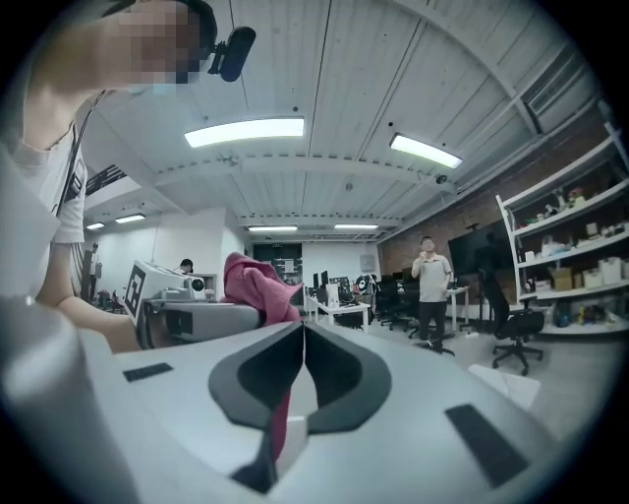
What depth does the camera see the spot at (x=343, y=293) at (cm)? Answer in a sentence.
The spot at (x=343, y=293) sits 195.4 centimeters from the camera.
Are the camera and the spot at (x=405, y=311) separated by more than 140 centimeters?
yep
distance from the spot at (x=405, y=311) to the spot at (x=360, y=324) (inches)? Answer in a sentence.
Going straight from the spot at (x=405, y=311) to the spot at (x=360, y=324) covers 48.5 inches.
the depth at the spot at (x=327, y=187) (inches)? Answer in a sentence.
The spot at (x=327, y=187) appears at a camera distance of 107.1 inches.
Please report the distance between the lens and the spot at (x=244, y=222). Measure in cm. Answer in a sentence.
From where the picture was taken, the spot at (x=244, y=222) is about 366.9 centimeters away.
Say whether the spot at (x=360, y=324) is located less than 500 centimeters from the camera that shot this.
yep
